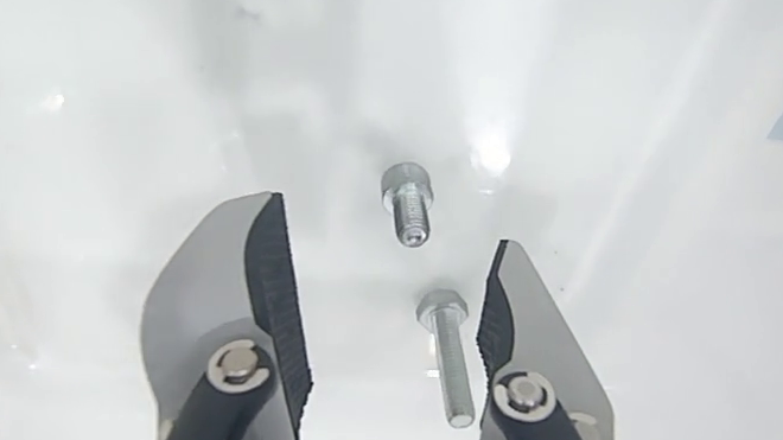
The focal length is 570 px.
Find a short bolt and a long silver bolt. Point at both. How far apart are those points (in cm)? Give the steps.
Short bolt: pixel (406, 202), depth: about 14.1 cm
Long silver bolt: pixel (444, 358), depth: about 16.3 cm
Gap across the image: about 4.4 cm
Depth gap = 16.3 - 14.1 = 2.2 cm
Total distance = sqrt(gap across the image^2 + depth gap^2) = sqrt(4.4^2 + 2.2^2) = 4.9 cm
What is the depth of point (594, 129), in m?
0.14
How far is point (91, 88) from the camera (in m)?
0.12
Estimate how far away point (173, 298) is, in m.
0.10
